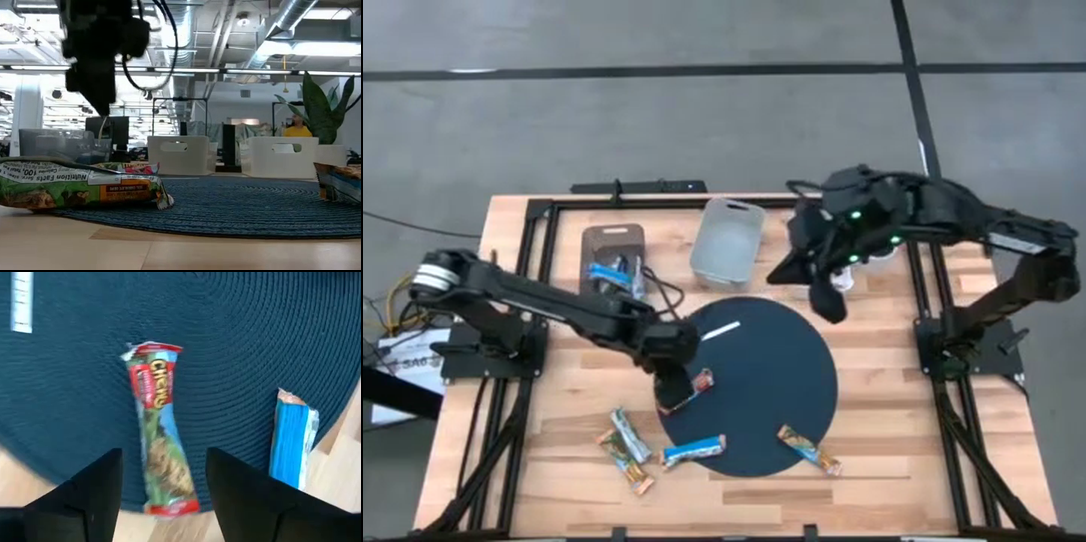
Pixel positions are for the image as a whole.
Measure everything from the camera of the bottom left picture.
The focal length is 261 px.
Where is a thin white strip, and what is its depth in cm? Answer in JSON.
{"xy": [22, 300], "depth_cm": 17.7}
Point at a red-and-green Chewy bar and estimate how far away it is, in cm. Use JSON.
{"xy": [160, 429], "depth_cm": 19.1}
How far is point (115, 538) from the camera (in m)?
0.209
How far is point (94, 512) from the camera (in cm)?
6.6
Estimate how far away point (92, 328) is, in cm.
18.9
